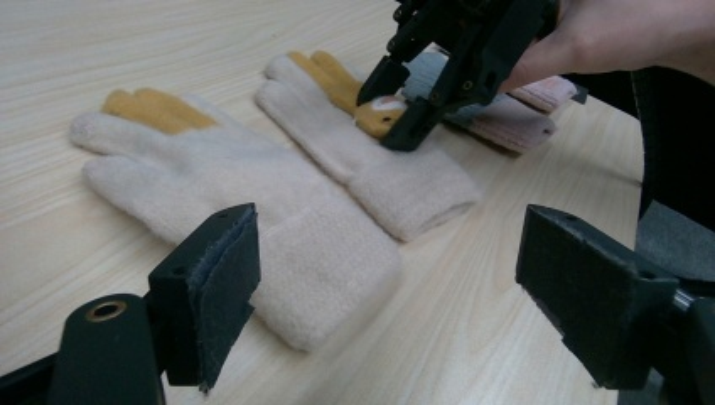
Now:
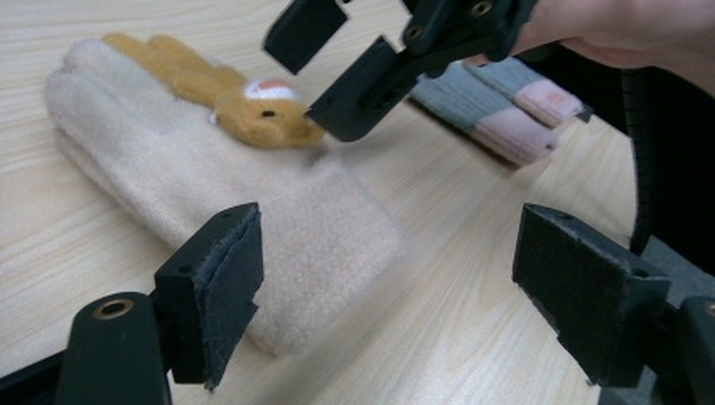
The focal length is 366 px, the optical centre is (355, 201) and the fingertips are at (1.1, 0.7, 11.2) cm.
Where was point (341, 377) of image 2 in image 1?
[369, 368]
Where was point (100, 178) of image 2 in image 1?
[126, 206]
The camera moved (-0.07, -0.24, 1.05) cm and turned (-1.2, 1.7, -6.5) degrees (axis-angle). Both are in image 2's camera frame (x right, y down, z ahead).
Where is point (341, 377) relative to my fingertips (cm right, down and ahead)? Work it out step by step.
Same point in image 1: (369, 368)
Lens distortion: small
Corrected for the turn = (369, 368) rotated by (1.2, -1.7, 6.5) degrees = (340, 359)
Disparity in y = 359 − 377 = -18 px
Pixels from centre = 359 − 201 = 158 px
Depth = (focal length × move down − pixels from centre × move ahead) / disparity = (366 × (-0.24) − 158 × 1.05) / (-18) = (-87.84 − 165.9) / (-18) = -253.74 / (-18) = 14.1 cm
Right of the camera = (x − centre x) × depth / focal length = (341 − 355) × 14.1 / 366 = -0.5 cm
Down from the camera = (y − centre y) × depth / focal length = (377 − 201) × 14.1 / 366 = 6.8 cm
From the fingertips = (right, down, depth) − fingertips = (-0.5, 6.8, 14.1) − (1.1, 0.7, 11.2) = (-1.6, 6.1, 2.9) cm
Would closing now pinch that exact spot? no
